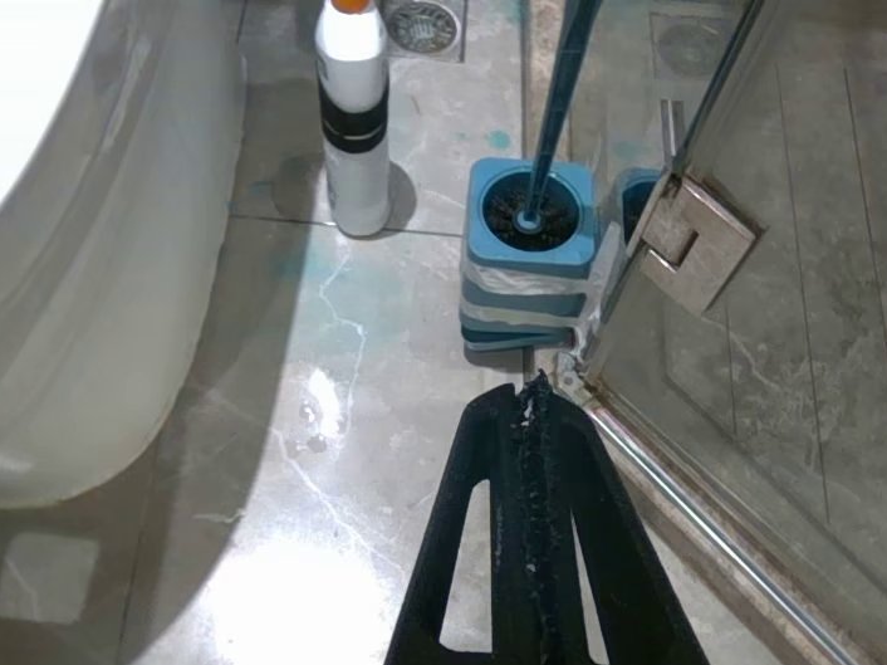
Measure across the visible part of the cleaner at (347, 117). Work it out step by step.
Physical size ≈ 5.5 cm
Edges: (320, 119), (387, 116)
Size in pixels = √((387 - 320)² + (119 - 116)²) = 67 px
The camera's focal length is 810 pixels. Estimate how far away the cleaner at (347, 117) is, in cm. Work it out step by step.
Depth = focal length · physical size / size in pixels = 810 · 5.5 / 67 = 66.5 cm
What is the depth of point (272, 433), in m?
0.745
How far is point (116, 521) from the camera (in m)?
0.714
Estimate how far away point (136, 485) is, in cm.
72.5
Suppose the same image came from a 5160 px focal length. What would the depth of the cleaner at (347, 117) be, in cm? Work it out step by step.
Depth = focal length · physical size / size in pixels = 5160 · 5.5 / 67 = 423.6 cm
